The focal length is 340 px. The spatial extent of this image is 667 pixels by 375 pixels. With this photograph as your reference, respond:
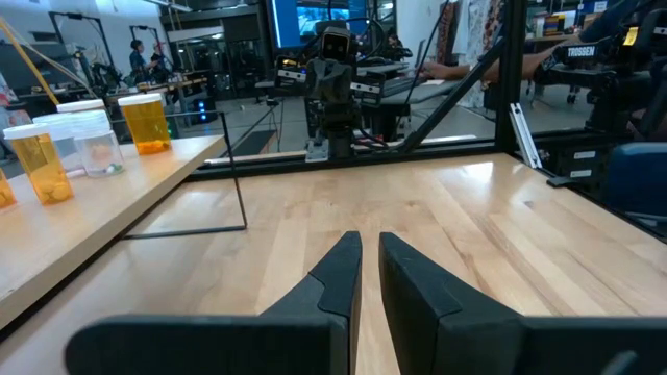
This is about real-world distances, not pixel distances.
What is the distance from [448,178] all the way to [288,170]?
0.340m

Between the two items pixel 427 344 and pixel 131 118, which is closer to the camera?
pixel 427 344

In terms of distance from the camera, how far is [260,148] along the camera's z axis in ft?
12.872

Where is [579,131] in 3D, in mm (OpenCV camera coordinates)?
(558, -135, 764)

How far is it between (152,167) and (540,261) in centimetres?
42.5

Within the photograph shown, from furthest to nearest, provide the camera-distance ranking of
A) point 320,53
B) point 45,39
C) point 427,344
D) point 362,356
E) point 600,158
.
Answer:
point 45,39, point 600,158, point 320,53, point 362,356, point 427,344

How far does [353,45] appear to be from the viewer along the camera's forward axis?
1.869ft

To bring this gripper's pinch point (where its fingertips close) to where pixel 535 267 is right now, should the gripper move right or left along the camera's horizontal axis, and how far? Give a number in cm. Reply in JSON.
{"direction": "right", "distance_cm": 20.6}

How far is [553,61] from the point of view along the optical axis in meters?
0.843

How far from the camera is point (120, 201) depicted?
255 millimetres

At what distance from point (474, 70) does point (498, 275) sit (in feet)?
1.570

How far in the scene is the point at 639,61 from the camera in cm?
68.1

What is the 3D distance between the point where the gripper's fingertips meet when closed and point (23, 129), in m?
0.282

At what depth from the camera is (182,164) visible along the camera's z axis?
343 mm

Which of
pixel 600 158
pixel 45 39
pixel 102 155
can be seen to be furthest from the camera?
pixel 45 39

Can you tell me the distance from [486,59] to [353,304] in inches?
28.76

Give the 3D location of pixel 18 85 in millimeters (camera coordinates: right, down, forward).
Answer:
(-3289, -1087, 3457)

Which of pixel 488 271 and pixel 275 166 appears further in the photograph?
pixel 275 166

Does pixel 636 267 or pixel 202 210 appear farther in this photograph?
pixel 202 210

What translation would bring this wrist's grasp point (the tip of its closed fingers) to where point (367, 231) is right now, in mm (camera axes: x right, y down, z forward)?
(33, 38, 364)

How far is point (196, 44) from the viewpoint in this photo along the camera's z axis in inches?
187.34

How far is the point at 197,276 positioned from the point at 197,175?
1.319 ft

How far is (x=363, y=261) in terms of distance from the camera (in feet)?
1.332

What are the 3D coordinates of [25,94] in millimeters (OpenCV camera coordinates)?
(-3240, -1008, 3482)

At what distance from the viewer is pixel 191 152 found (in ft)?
1.258

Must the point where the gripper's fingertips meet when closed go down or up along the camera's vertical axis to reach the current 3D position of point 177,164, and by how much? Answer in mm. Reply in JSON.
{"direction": "up", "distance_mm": 47}

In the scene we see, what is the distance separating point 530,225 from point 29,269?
49.9cm
